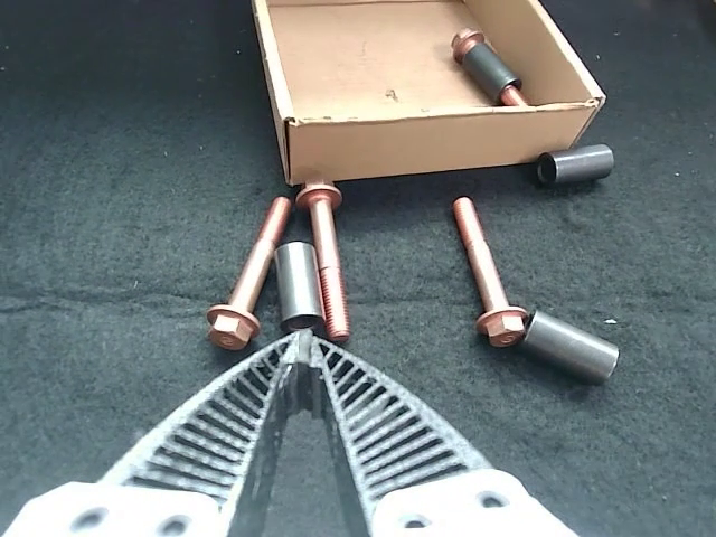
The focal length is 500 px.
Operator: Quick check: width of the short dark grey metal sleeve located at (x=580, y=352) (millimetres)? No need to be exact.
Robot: About 18 mm
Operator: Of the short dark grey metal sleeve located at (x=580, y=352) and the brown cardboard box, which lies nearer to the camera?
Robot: The short dark grey metal sleeve
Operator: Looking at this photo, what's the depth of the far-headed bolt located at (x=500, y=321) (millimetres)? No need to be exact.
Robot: About 217 mm
